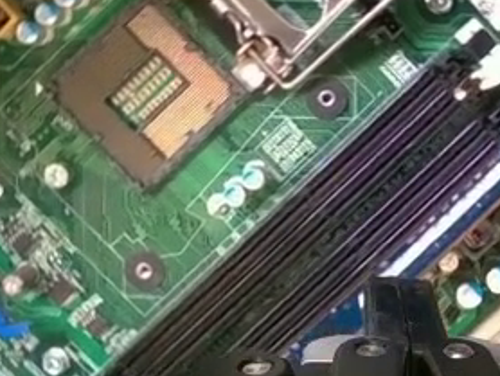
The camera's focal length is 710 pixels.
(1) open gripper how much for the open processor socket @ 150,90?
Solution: It measures about 4.0 cm.
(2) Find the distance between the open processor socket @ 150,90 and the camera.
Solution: The depth is 20.7 cm.
